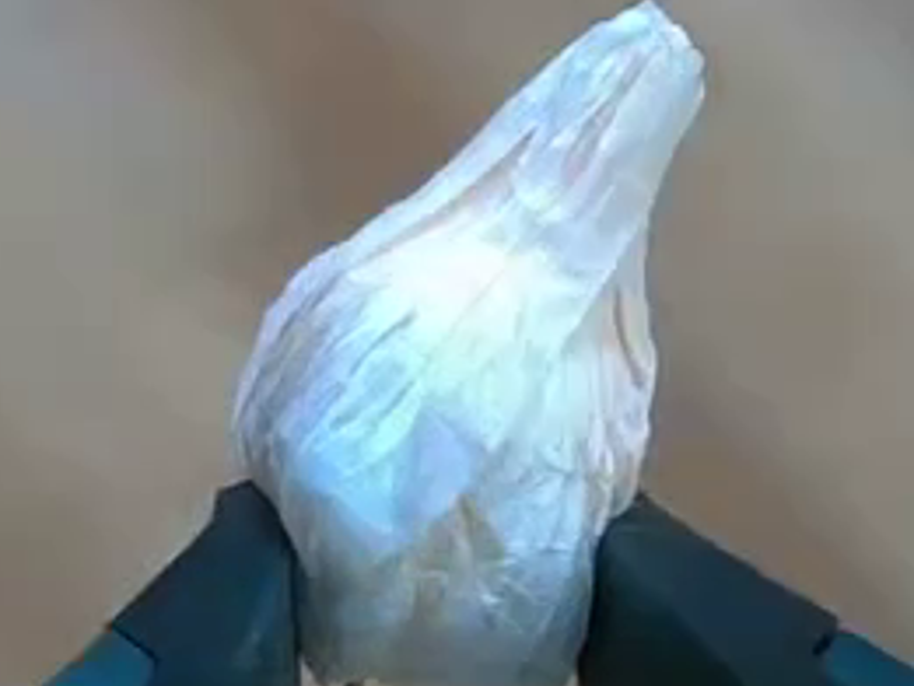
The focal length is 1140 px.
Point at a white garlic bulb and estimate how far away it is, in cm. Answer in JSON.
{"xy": [449, 376], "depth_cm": 9.4}
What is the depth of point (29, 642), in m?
0.23
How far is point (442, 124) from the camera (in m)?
0.21
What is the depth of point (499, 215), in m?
0.10
